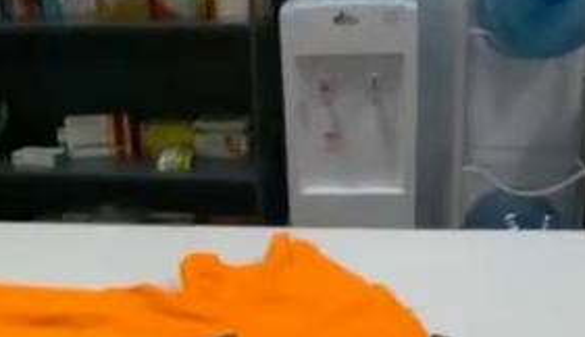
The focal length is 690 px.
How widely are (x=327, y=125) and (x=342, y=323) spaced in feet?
3.75

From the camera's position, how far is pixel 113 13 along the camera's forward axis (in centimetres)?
182.9

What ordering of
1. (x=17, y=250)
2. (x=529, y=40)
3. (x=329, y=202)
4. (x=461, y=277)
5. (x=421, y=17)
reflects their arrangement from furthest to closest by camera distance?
(x=421, y=17) > (x=329, y=202) > (x=529, y=40) > (x=17, y=250) > (x=461, y=277)

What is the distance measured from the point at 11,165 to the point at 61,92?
27.9cm

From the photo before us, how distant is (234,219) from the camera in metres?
2.00

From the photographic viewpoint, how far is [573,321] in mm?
455

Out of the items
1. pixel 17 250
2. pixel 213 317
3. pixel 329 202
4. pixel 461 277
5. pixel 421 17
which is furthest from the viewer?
pixel 421 17

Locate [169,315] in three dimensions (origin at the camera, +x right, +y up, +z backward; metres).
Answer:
(-0.086, -0.103, -0.480)

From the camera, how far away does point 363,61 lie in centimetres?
151.2

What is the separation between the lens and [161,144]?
1921mm

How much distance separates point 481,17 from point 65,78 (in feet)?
3.91

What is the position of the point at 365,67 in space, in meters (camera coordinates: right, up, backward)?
(0.161, 0.220, -1.519)

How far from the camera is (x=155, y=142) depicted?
1925 millimetres

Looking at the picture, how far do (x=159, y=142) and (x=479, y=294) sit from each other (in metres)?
1.52

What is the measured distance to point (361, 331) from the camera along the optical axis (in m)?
0.45

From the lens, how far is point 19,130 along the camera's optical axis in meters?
2.09

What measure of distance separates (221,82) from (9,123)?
0.67m

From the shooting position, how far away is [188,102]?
1.98 metres

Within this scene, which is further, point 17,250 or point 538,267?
point 17,250

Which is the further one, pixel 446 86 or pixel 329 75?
pixel 446 86

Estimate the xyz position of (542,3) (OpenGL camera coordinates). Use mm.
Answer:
(491, 323, -1351)

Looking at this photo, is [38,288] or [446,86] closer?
[38,288]

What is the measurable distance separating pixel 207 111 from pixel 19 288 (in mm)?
1484
